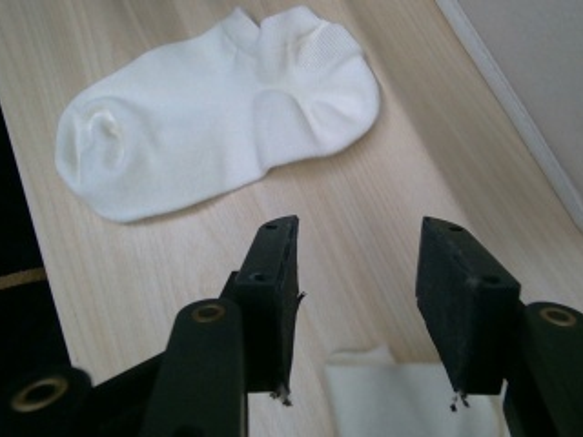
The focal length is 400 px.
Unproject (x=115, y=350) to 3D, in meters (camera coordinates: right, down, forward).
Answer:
(-0.077, 0.058, 0.180)

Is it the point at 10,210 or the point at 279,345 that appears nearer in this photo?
the point at 279,345

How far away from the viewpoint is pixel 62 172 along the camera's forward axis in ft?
0.632

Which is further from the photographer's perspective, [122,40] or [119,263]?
[122,40]

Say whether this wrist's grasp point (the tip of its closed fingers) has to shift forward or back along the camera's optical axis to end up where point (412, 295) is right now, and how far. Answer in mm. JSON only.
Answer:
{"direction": "forward", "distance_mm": 51}

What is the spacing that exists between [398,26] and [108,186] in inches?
6.13

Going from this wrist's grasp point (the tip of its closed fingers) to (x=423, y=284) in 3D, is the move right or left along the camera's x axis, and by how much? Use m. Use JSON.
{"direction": "right", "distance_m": 0.017}

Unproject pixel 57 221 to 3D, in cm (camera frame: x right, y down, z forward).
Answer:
(-11.3, 0.1, 20.0)

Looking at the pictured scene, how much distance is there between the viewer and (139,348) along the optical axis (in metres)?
0.178

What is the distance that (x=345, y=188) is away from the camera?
0.177 metres

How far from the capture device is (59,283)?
19.3 centimetres

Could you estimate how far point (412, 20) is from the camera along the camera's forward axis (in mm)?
188

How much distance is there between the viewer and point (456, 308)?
76 millimetres

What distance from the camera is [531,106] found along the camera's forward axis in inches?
6.14

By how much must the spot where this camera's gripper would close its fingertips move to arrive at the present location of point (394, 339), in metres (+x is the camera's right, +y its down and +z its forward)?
(0.025, 0.043, 0.048)

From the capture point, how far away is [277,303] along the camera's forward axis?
7.3 centimetres

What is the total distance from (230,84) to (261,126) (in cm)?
2.9

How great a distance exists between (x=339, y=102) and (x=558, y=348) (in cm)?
14.5

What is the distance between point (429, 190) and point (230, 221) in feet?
0.295

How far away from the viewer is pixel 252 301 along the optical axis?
0.241ft

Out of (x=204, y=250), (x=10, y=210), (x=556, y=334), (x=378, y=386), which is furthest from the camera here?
(x=10, y=210)

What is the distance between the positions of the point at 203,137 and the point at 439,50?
120mm

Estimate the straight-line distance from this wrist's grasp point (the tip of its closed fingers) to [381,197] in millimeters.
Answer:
67

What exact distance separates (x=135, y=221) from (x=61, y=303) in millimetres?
50

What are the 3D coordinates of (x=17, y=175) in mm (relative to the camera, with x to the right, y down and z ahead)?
(-214, -34, 324)

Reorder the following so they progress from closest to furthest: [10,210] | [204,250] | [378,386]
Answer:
[378,386], [204,250], [10,210]
